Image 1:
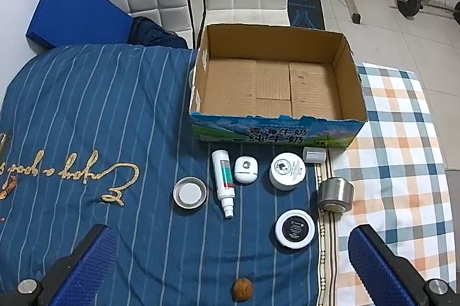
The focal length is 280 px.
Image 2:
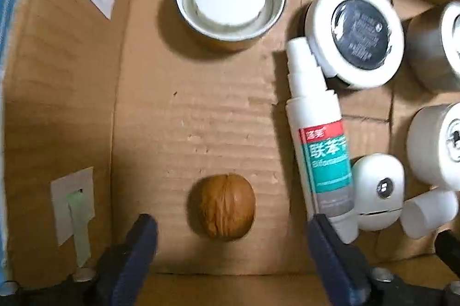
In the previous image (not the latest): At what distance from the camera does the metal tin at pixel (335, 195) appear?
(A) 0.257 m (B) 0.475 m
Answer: B
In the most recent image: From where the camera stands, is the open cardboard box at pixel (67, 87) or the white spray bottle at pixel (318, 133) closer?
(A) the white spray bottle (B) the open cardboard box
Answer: B
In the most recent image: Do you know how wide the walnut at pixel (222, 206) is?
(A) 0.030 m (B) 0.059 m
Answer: A
